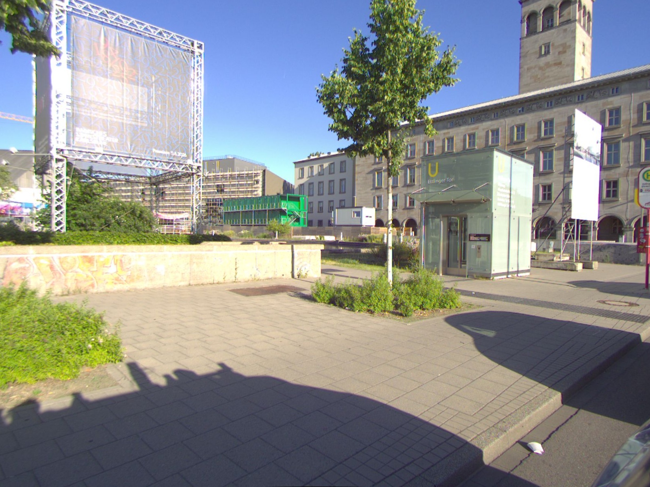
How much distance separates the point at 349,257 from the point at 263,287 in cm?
926

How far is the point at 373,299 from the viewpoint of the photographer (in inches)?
285

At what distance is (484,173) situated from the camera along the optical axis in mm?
13577

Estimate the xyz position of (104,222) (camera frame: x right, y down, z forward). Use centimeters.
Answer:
(-801, -75, 1448)

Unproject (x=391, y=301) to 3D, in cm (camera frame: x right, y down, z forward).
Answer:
(129, 108, 784)

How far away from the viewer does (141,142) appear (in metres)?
14.9

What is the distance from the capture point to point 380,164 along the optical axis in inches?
2921

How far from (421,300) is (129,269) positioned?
19.8 feet

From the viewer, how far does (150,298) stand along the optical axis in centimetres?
751

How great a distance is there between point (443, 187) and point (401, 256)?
5565mm

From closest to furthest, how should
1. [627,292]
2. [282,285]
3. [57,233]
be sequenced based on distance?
1. [282,285]
2. [627,292]
3. [57,233]

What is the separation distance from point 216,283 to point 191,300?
218 centimetres

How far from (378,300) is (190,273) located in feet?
15.3

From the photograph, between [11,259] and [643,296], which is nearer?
[11,259]

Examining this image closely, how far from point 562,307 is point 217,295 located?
6913mm

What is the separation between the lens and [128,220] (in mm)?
14898

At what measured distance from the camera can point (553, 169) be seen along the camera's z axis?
174 ft

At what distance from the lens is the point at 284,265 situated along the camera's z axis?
1128cm

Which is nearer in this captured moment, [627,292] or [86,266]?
[86,266]

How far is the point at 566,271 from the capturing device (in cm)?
1666

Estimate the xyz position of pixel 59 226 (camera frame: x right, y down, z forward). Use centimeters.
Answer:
(-880, -54, 1316)

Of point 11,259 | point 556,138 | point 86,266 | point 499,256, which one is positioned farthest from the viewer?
point 556,138
